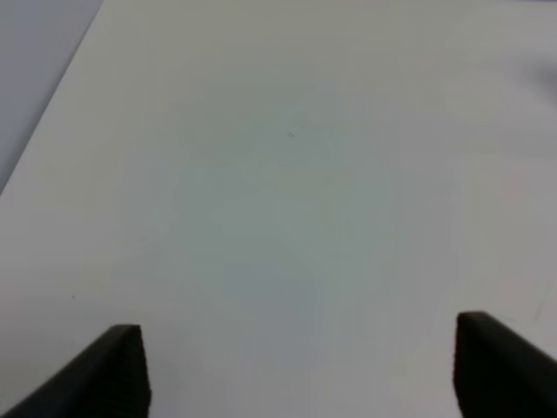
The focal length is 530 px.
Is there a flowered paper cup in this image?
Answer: Nope.
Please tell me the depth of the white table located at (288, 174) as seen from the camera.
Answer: Approx. 16.1 inches.
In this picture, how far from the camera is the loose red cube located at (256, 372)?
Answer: No loose red cube in view.
